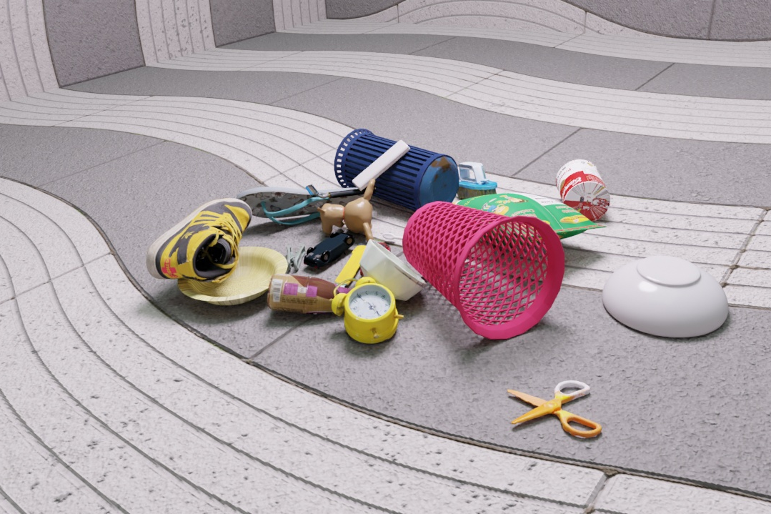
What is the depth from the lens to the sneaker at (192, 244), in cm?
112.8
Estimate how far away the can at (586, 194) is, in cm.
129.0
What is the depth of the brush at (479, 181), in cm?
134.2
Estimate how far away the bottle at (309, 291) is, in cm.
104.0
